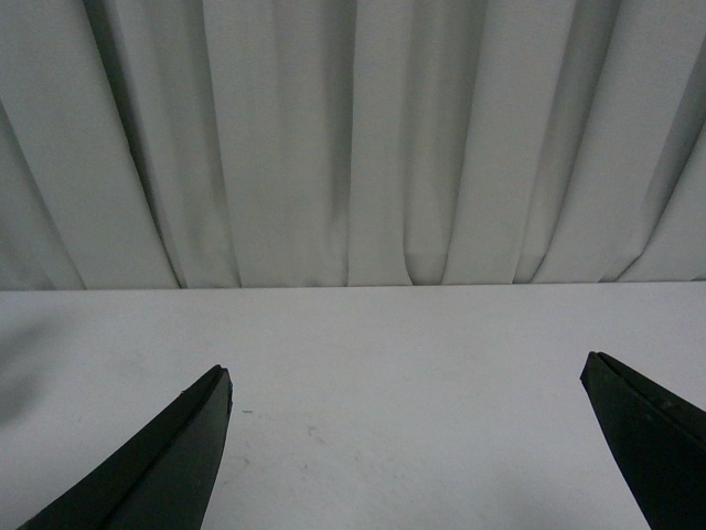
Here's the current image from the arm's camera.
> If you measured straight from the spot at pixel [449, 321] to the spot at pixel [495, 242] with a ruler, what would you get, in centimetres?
11.6
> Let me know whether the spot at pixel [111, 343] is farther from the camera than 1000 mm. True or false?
false
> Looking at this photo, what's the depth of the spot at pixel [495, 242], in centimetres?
55.3
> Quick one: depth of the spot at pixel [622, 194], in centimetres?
50.1
